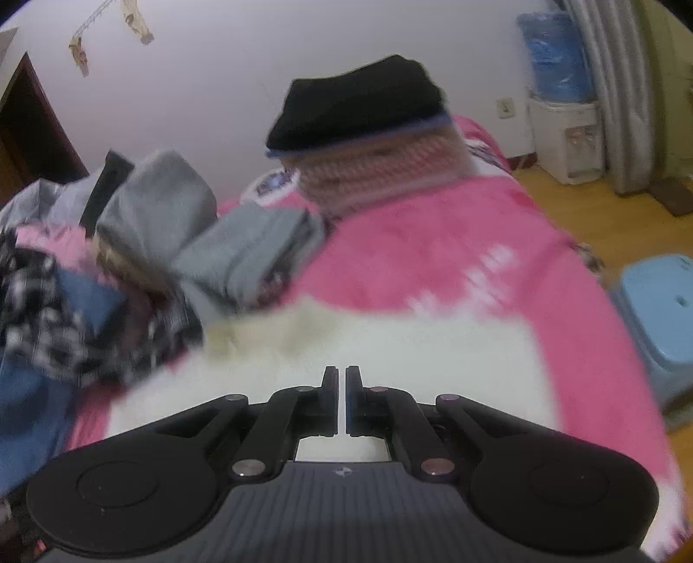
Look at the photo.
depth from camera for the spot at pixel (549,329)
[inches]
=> Roughly 7.9 in.
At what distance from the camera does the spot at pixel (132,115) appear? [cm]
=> The depth is 120.6 cm.
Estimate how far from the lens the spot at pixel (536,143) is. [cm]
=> 117.4 cm.
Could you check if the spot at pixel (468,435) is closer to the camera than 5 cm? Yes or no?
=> no
